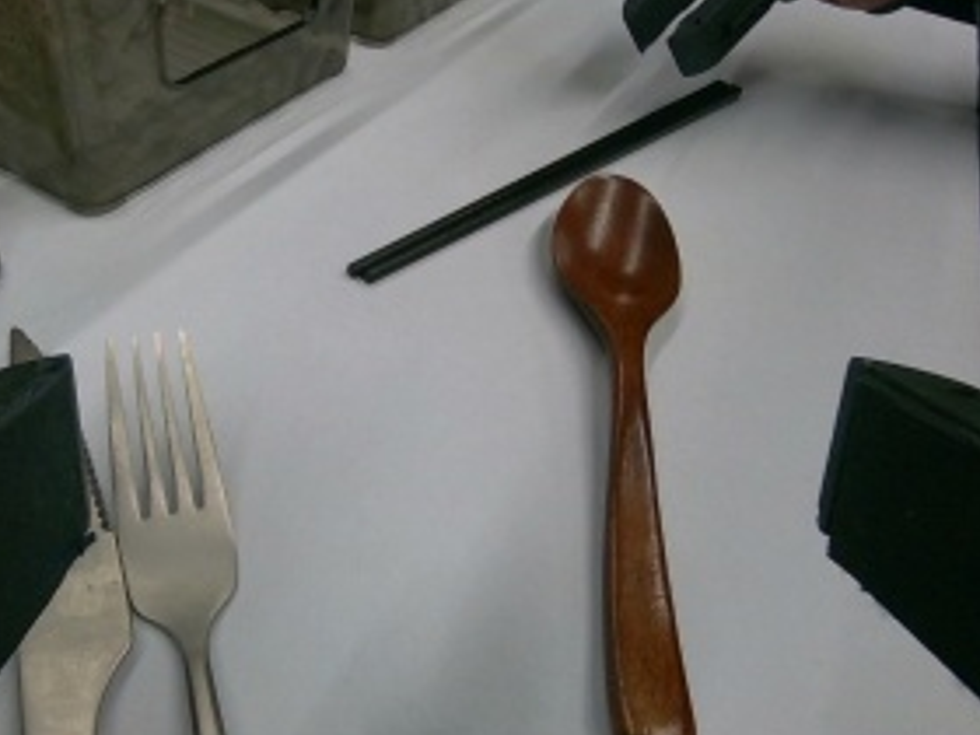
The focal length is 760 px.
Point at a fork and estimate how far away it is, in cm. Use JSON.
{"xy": [176, 537], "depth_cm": 16.7}
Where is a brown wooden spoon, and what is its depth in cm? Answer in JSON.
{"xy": [614, 246], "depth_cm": 23.5}
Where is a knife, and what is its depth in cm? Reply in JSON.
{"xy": [78, 642], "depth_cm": 14.7}
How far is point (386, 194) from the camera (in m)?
0.272
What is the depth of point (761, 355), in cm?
23.6
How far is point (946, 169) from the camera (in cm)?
33.8
